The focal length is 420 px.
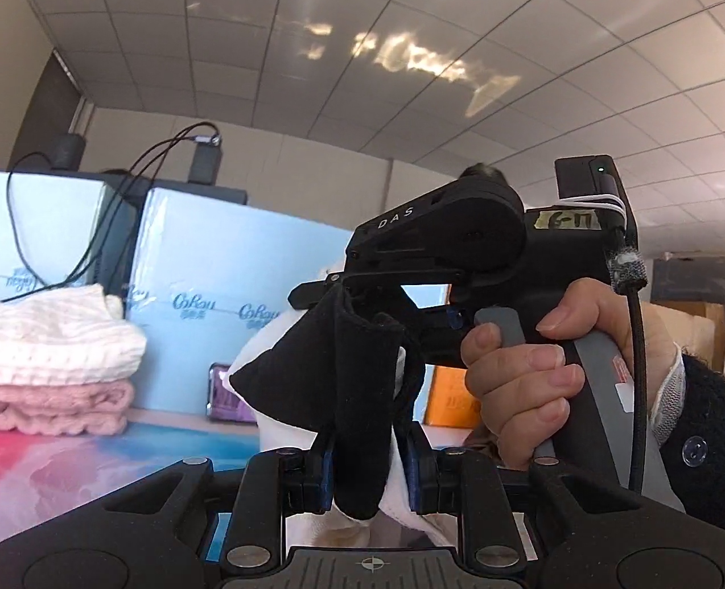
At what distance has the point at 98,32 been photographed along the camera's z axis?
2317 mm

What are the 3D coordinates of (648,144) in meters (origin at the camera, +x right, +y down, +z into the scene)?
(2.306, -1.281, 2.745)

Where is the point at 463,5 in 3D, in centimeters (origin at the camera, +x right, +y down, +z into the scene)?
(54.6, -164.1, 194.5)

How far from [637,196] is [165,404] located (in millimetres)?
4724

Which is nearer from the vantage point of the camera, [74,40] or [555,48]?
[555,48]

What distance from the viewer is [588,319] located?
160mm

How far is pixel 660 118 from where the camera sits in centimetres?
232.7

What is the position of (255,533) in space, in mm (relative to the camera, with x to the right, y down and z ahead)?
(-19, 41, 64)

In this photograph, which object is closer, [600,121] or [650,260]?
[600,121]

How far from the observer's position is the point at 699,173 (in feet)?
9.198

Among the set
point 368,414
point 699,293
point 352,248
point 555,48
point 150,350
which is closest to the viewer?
point 368,414

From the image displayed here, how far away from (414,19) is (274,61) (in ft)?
3.928

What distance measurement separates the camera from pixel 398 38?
240.7 centimetres

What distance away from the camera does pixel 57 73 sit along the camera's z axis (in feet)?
8.672

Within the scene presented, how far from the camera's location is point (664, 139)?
2.571 meters

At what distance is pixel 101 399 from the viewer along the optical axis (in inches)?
13.86

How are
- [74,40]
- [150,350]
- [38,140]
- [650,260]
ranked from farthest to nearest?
1. [650,260]
2. [38,140]
3. [74,40]
4. [150,350]

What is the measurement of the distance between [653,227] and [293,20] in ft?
15.373

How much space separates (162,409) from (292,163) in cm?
412.7

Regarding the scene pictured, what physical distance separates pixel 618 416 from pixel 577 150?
3.894 m

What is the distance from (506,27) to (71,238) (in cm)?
249.4

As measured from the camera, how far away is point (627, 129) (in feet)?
8.734
